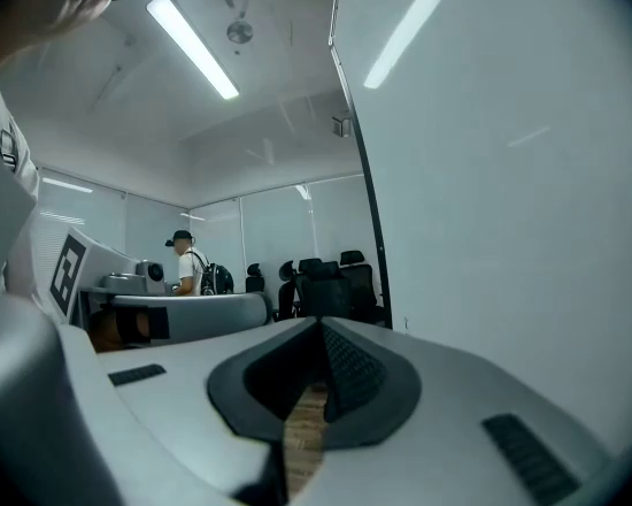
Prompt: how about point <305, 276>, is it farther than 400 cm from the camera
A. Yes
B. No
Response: B

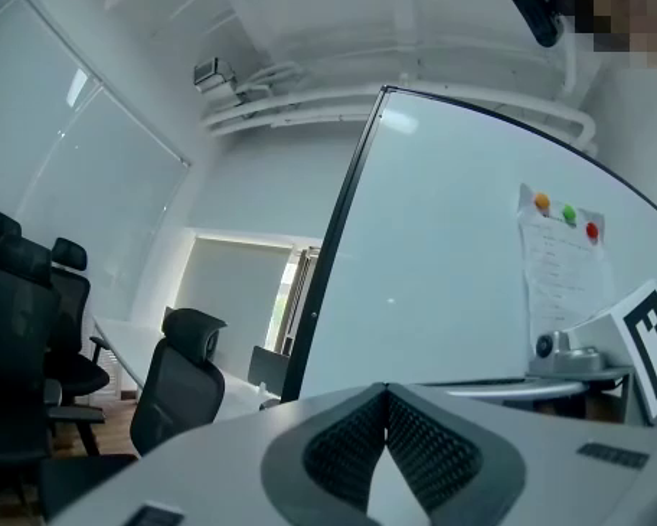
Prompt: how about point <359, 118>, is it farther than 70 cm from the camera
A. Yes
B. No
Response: A

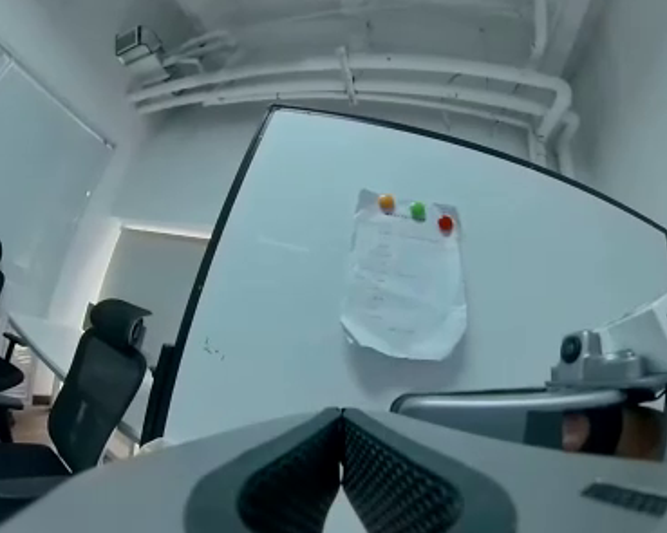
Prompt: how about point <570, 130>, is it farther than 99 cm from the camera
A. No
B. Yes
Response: B

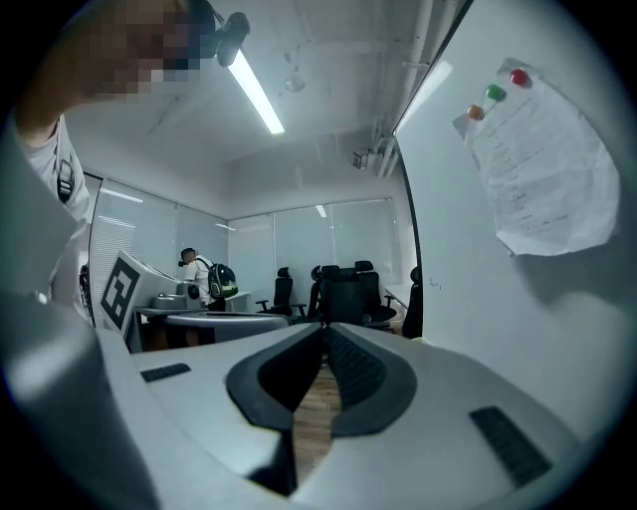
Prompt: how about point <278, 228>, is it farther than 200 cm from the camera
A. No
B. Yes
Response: B

